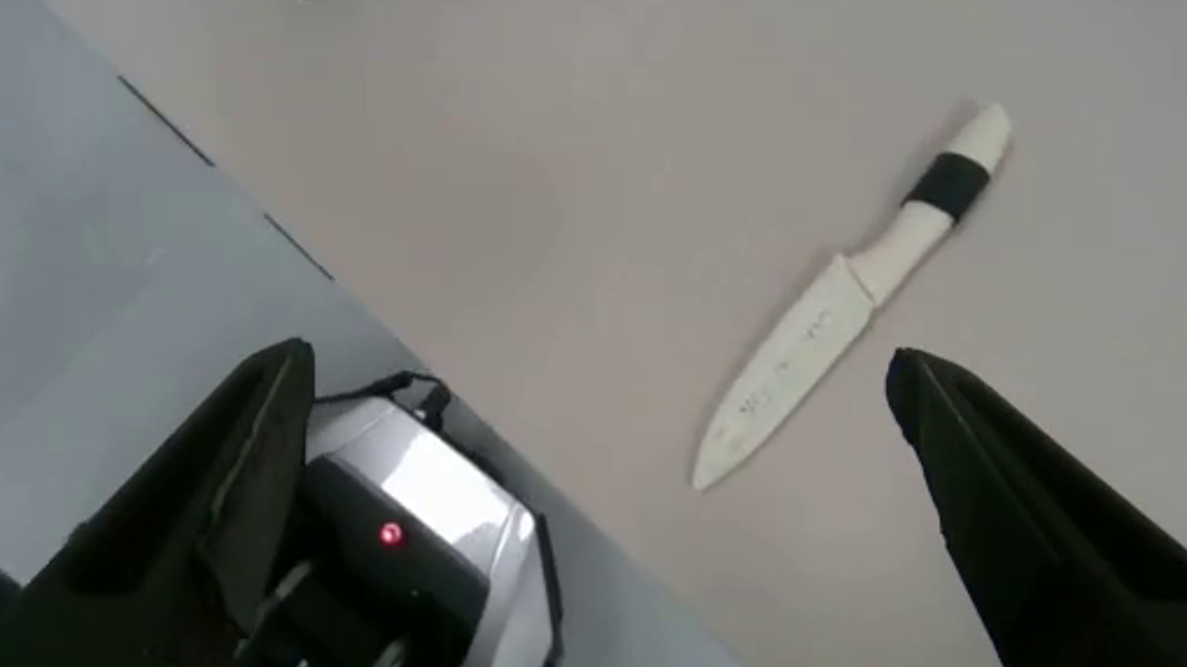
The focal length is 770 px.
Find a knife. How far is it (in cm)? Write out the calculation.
Pixel: (824, 320)
Edges: (694, 471), (1005, 114)
Size in pixels = √((1005 − 694)² + (471 − 114)²) = 473 px
Actual size ≈ 21.6 cm
Distance from the camera = focal length × actual size ÷ size in pixels = 770 × 21.6 ÷ 473 = 35.2 cm
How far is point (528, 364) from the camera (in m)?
0.345
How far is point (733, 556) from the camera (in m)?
0.323
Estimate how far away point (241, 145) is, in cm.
37.4
